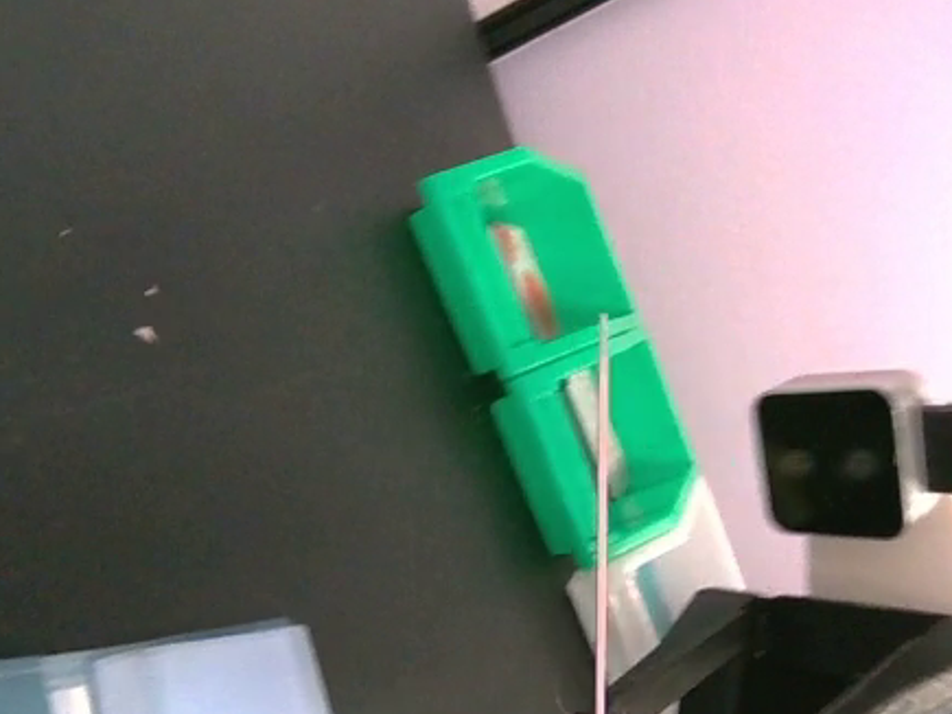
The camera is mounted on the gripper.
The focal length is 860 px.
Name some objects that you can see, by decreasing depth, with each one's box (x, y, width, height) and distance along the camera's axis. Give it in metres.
- green plastic bin: [411, 149, 226, 230]; 0.620 m
- green plastic bin: [492, 329, 206, 238]; 0.492 m

